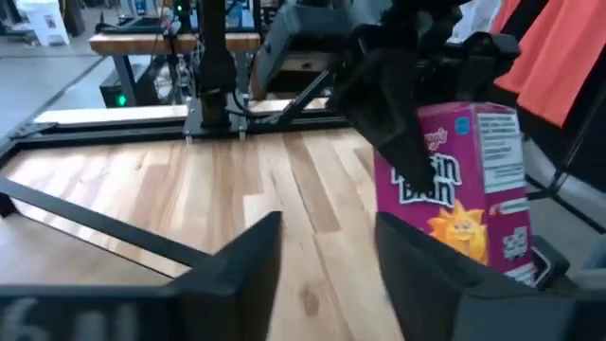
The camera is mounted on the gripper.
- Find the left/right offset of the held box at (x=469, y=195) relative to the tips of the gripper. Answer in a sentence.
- That's 2.8 inches to the right.
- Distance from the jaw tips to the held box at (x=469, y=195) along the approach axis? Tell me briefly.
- Around 1.6 inches to go.
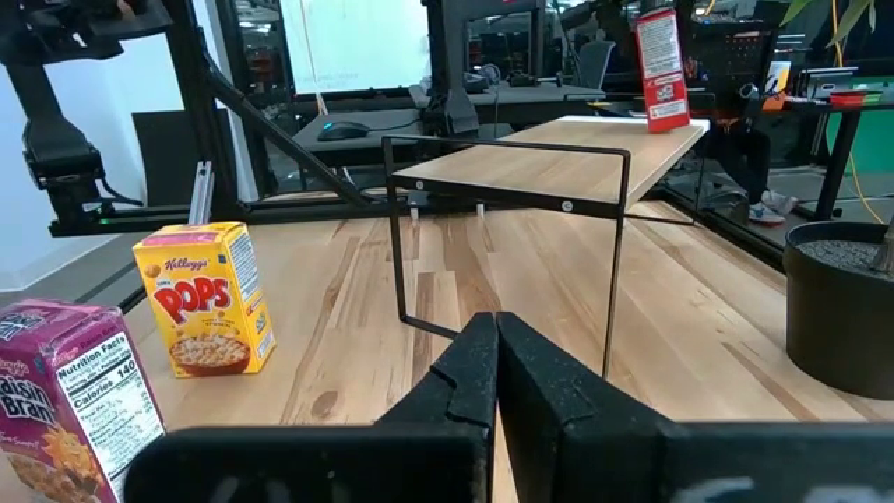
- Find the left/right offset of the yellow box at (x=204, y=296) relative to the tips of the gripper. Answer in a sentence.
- That's 8.1 inches to the left.
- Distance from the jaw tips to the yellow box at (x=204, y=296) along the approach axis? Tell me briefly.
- Around 8.7 inches to go.
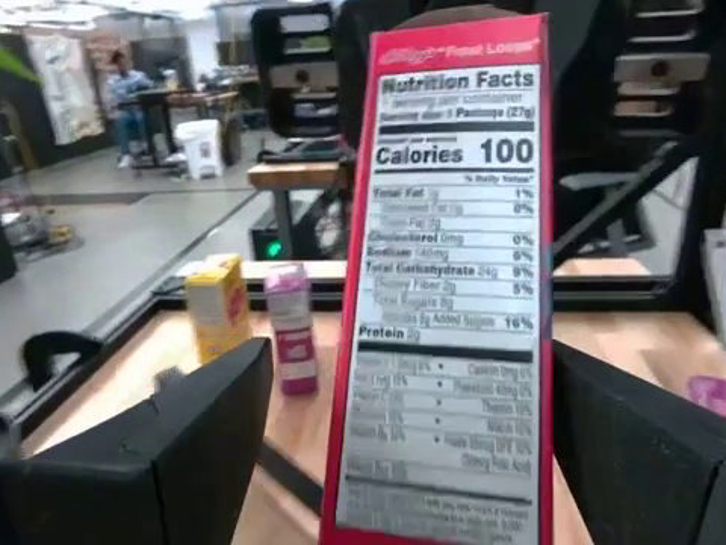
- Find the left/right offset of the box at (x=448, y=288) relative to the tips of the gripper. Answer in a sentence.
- That's 0.3 inches to the right.
